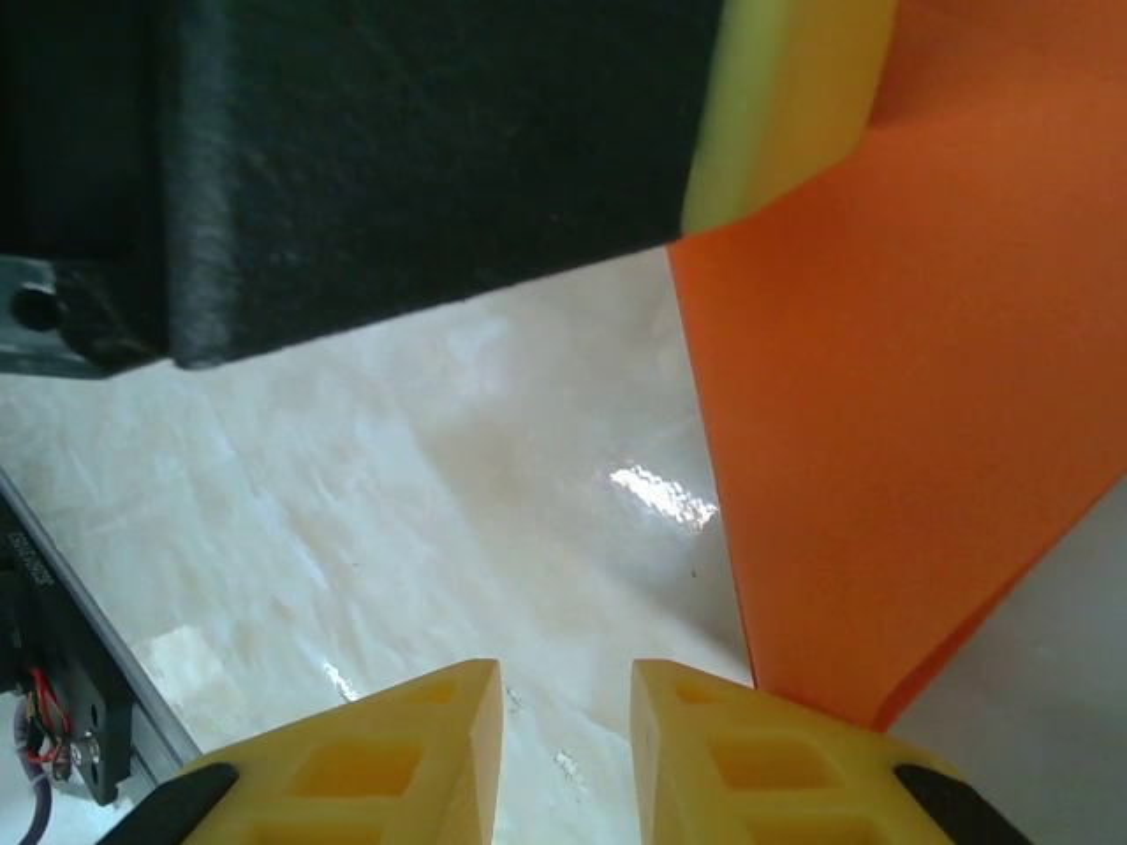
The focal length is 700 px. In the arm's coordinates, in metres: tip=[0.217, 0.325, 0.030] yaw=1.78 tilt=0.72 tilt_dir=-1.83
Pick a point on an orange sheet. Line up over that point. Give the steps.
Orange sheet: at (909, 333)
Where the gripper would land: (651, 636)
Gap right in the image ≈ 0.036 m
Gap up in the image ≈ 0.048 m
Image right, in the arm's axes = (cos(yaw), sin(yaw)) = (cos(1.78), sin(1.78)) = (-0.208, 0.978)
Image up, in the arm's axes = (-sin(yaw), cos(yaw)) = (-0.978, -0.208)
Move = gap right · image right + gap up · image up = 0.036 · (-0.208, 0.978) + 0.048 · (-0.978, -0.208) = (-0.054, 0.025) m
Goal = tip + move = (0.217, 0.325) + (-0.054, 0.025) = (0.163, 0.350) m
Distance to move = √((-0.054)² + 0.025²) = 0.060 m
Lined up to begin with (within 0.02 m)? 0.060 ≥ 0.02, so no
